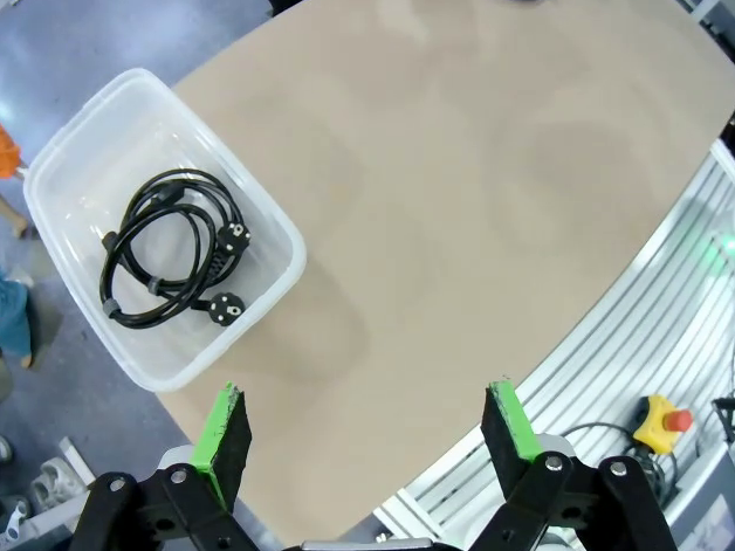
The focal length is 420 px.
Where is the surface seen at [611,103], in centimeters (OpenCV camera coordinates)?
(37.2, -26.5, 53.7)

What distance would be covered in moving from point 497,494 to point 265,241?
20.21 inches

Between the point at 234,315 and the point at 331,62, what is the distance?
362 mm

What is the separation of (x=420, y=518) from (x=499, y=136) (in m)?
0.570

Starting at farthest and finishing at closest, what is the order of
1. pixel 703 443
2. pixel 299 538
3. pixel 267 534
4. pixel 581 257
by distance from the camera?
pixel 267 534 → pixel 703 443 → pixel 581 257 → pixel 299 538

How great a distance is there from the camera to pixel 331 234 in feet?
1.609

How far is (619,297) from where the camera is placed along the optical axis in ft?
2.105

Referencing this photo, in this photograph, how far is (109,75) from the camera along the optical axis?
151.6cm

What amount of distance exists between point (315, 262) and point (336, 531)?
31.8 centimetres

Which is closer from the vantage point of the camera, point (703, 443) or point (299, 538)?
point (299, 538)

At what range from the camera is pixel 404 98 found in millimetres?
524

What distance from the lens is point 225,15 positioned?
61.51 inches

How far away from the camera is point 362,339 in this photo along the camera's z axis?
47.1 cm

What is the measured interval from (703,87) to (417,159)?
2.017 ft

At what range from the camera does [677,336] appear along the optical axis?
63.2 centimetres

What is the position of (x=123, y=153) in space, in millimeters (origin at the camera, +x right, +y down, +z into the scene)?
(-322, -163, 483)

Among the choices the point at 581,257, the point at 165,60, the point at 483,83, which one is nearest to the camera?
the point at 581,257

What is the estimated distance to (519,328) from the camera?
0.478 metres

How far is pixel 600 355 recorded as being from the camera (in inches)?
24.59

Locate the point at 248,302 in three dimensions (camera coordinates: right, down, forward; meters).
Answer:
(-0.136, 0.030, 0.472)

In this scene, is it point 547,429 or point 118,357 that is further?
point 547,429

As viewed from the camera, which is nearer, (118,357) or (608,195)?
(118,357)

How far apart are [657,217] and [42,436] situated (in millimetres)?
1989
